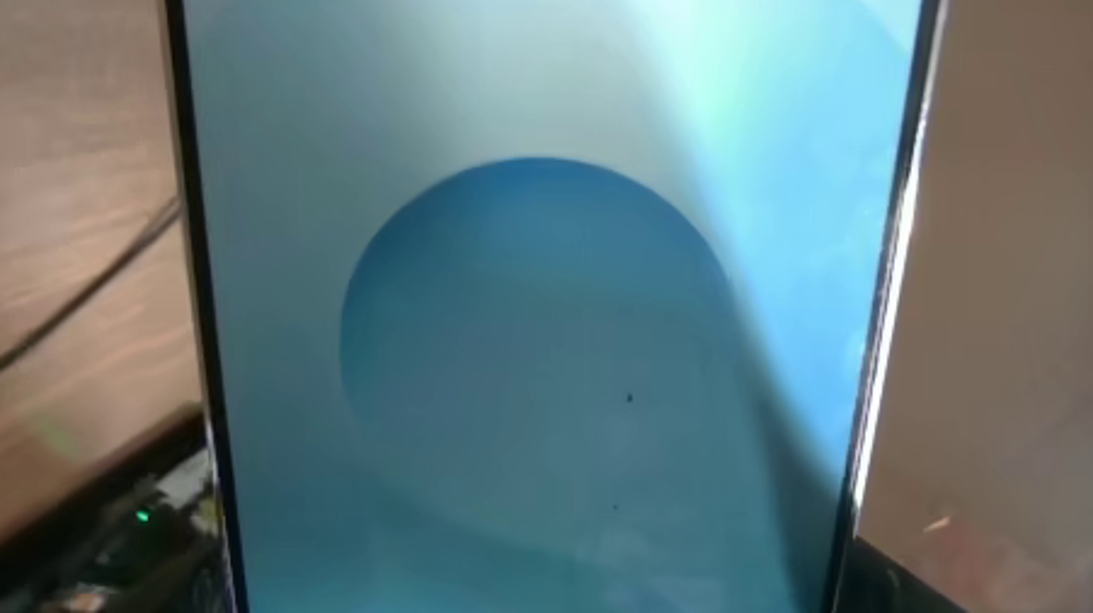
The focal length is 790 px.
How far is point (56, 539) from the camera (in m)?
0.45
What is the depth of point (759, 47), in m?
0.07
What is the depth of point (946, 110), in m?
0.74
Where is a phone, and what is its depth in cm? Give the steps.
Position in the image: (548, 73)
Endpoints: (195, 293), (895, 293)
Size in pixels = 895 - 195 = 700 px
Physical size ≈ 7.3 cm
Distance from the camera = focal length · physical size / size in pixels = 790 · 7.3 / 700 = 8.2 cm
